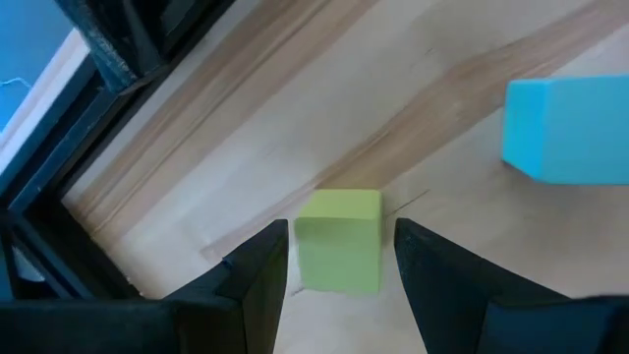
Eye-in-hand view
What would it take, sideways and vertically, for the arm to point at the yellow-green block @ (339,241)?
left: 0.1 inches, down: 0.1 inches
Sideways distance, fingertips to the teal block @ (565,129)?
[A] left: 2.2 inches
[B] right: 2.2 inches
B
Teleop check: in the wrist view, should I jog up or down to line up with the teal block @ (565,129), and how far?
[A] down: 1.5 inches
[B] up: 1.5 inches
B
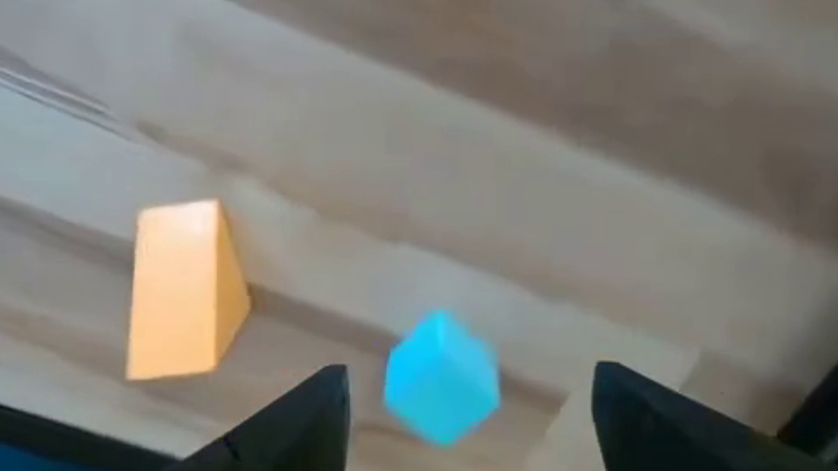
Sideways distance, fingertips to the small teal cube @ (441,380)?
left: 0.2 inches
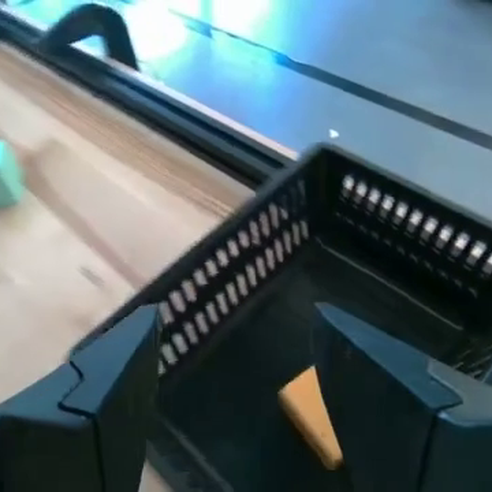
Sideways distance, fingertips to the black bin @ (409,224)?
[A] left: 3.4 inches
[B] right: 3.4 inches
B
